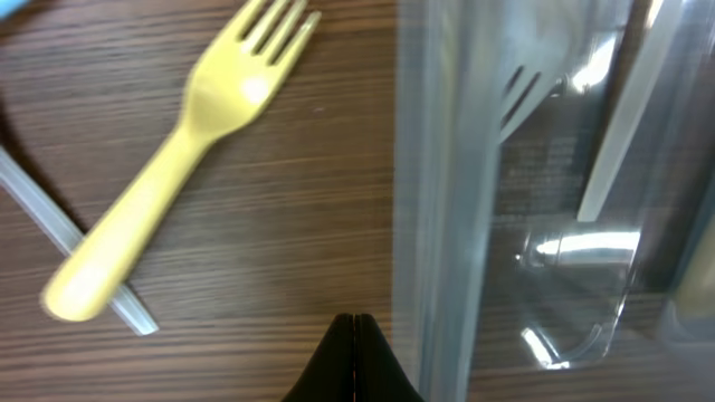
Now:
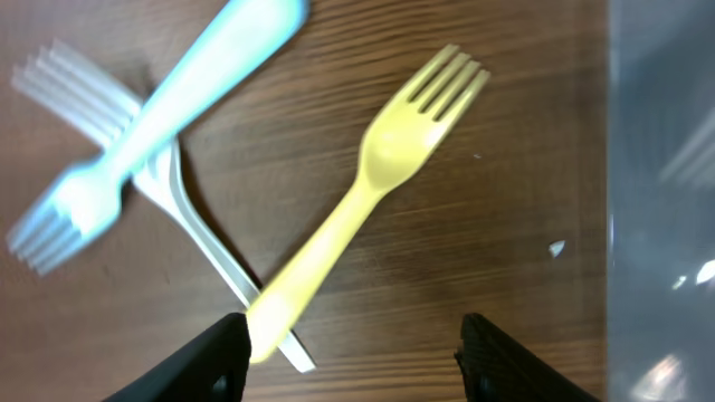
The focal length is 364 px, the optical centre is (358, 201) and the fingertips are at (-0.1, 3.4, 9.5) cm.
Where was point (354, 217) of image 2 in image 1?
[179, 166]
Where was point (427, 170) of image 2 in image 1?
[267, 120]
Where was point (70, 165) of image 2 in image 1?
out of view
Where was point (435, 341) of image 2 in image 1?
[285, 305]
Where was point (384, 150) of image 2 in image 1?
[213, 92]
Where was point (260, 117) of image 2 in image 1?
[78, 41]
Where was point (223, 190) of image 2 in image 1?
[36, 124]
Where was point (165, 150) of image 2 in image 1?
out of view
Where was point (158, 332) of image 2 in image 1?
out of view
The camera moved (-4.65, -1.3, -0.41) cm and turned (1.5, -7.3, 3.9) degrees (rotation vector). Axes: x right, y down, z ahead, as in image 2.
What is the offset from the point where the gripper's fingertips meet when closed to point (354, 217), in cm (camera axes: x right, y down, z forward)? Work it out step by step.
Match in image 1: (179, 166)
Lens distortion: small
Corrected for the turn = (179, 166) rotated by (-1.5, 7.3, -3.9) degrees = (232, 187)
Parallax in x = 232 - 354 = -122 px
Pixels from centre = 232 - 358 = -126 px
Depth = (focal length * move right - pixels from centre * move ahead) / parallax = (364 * (-4.65) - (-126) * (-0.41)) / (-122) = (-1692.6 - 51.66) / (-122) = -1744.26 / (-122) = 14.3 cm
Right of the camera = (x - centre x) * depth / focal length = (354 - 358) * 14.3 / 364 = -0.2 cm
Down from the camera = (y - centre y) * depth / focal length = (217 - 201) * 14.3 / 364 = 0.6 cm
From the fingertips = (right, down, depth) - fingertips = (-0.2, 0.6, 14.3) - (-0.1, 3.4, 9.5) = (-0.1, -2.8, 4.8) cm
Would closing now pinch that exact spot? no
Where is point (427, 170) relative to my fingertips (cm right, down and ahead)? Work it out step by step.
Match in image 1: (267, 120)
Lens distortion: small
Corrected for the turn = (267, 120) rotated by (-1.5, 7.3, -3.9) degrees = (311, 136)
Parallax in x = 311 - 427 = -116 px
Pixels from centre = 311 - 358 = -47 px
Depth = (focal length * move right - pixels from centre * move ahead) / parallax = (364 * (-4.65) - (-47) * (-0.41)) / (-116) = (-1692.6 - 19.27) / (-116) = -1711.87 / (-116) = 14.8 cm
Right of the camera = (x - centre x) * depth / focal length = (427 - 358) * 14.8 / 364 = 2.8 cm
Down from the camera = (y - centre y) * depth / focal length = (170 - 201) * 14.8 / 364 = -1.3 cm
From the fingertips = (right, down, depth) - fingertips = (2.8, -1.3, 14.8) - (-0.1, 3.4, 9.5) = (2.9, -4.7, 5.3) cm
Would closing now pinch that exact spot? no
